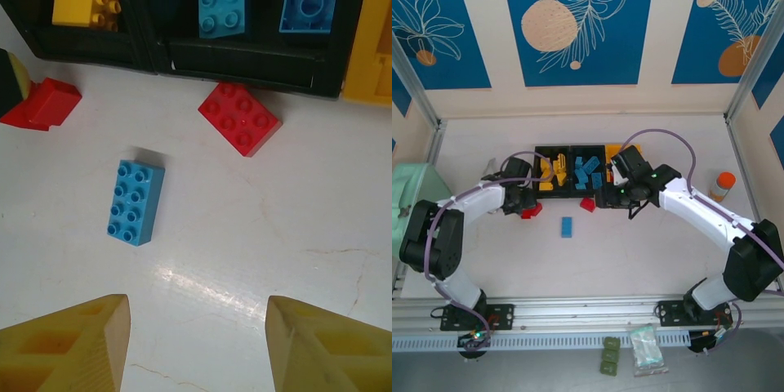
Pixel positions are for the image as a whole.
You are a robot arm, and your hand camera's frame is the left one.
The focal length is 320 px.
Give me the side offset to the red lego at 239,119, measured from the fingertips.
right by 27 millimeters
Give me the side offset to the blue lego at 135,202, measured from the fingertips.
left by 47 millimeters
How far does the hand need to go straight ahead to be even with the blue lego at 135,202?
147 millimeters
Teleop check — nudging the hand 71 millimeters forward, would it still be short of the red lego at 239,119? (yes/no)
yes
